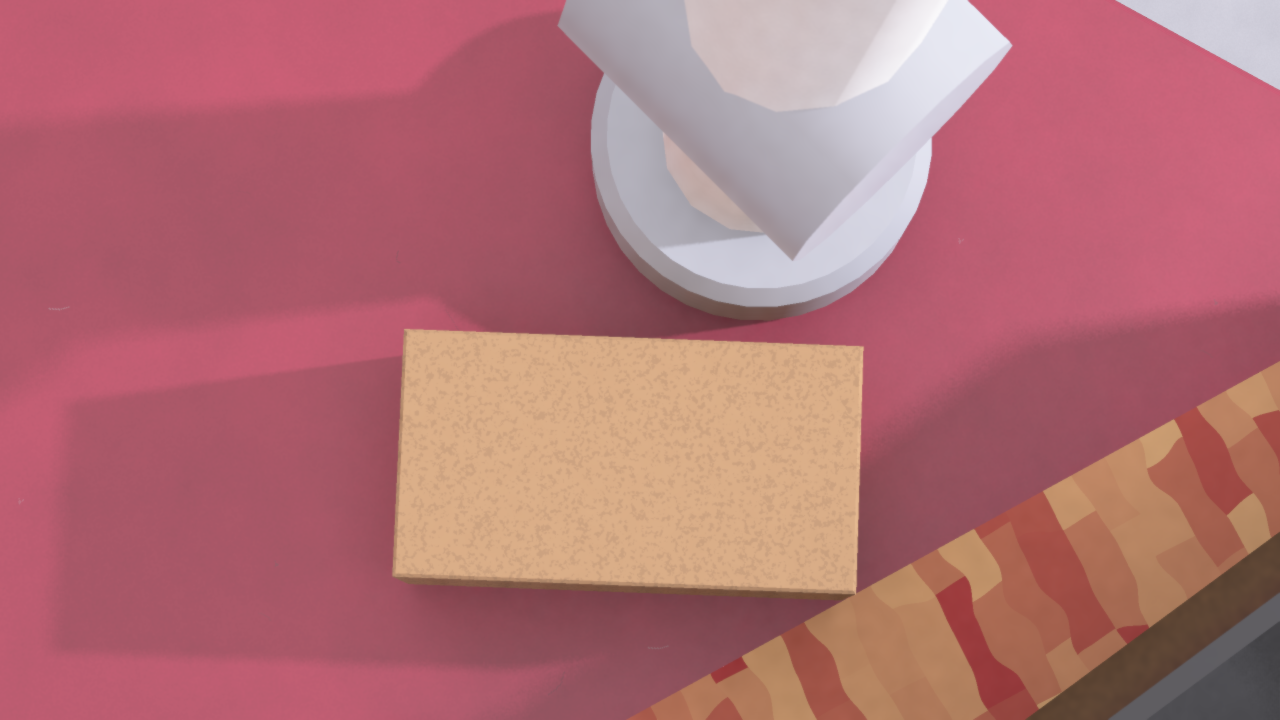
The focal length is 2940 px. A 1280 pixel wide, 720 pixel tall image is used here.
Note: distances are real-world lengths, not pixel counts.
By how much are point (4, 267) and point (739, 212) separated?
196 mm

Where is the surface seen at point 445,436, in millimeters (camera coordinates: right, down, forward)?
(-46, 18, 696)

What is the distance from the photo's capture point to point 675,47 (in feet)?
1.93

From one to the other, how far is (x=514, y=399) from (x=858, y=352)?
0.08 metres

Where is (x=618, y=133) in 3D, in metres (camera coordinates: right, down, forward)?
(-0.005, -0.056, 0.721)

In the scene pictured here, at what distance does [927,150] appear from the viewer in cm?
72.3

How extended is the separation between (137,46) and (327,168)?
5.9 centimetres

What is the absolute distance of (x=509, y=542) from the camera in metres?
0.69

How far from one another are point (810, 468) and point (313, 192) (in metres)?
0.15

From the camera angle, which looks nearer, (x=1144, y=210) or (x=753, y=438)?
(x=753, y=438)

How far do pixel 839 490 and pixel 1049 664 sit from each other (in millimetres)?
86

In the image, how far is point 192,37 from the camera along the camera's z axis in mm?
759

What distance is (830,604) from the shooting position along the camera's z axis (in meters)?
0.74

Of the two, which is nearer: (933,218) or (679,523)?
(679,523)

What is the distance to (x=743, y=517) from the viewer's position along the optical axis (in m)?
0.69

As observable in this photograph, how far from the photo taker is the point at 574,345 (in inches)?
27.52

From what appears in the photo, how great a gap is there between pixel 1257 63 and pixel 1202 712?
33.89 inches

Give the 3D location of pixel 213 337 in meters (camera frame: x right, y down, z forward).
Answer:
(-0.109, -0.006, 0.750)

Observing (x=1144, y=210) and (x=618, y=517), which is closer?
(x=618, y=517)

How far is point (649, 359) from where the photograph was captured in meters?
0.70

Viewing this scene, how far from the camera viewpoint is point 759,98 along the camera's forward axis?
58.1 cm
